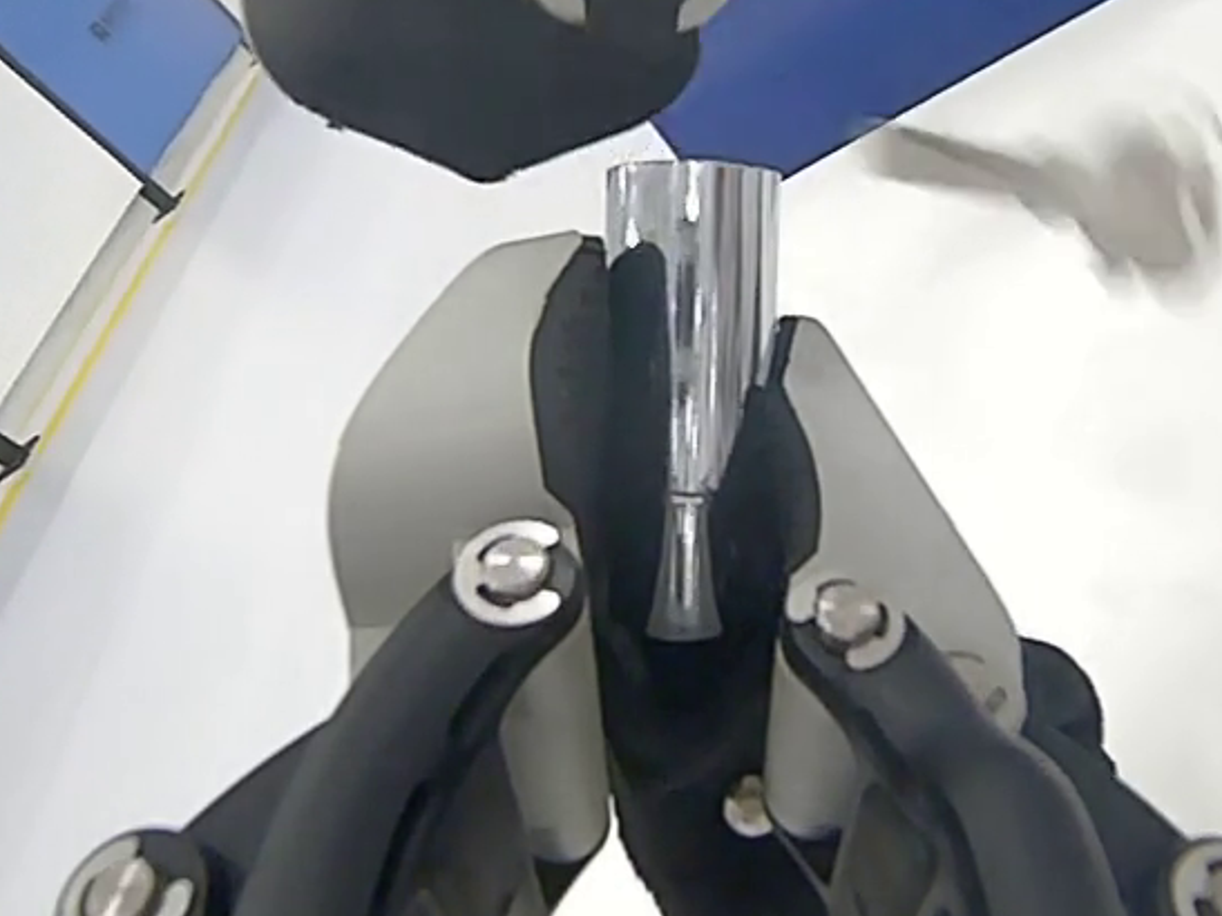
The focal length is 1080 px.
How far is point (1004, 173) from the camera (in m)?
0.559
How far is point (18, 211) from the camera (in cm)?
368.0
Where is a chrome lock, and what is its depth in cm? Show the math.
Position in the image: (693, 262)
Edges: (692, 159), (692, 640)
Size in the image = 640 - 159 = 481 px
Real size ≈ 5.0 cm
Distance from the camera = focal length · real size / size in the image = 1080 · 5.0 / 481 = 11.2 cm
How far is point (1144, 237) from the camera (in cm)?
47.1
